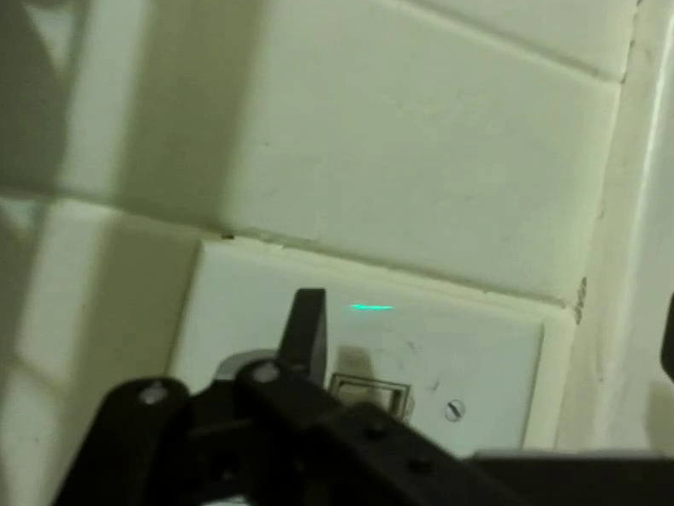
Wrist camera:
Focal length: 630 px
### What depth does the camera see the point at (652, 296) at?
8 inches from the camera.

### need distance the point at (161, 179) to the point at (652, 296)
Estimated: 6 inches.

### What's the camera's distance to the point at (596, 309)?
Estimated at 8 inches.

### Need depth of the point at (161, 179) from the camera.
The point at (161, 179) sits about 7 inches away.

### How far back from the lens is the point at (350, 103)?
Roughly 7 inches.

### Range to the point at (306, 225)?
That's 7 inches.

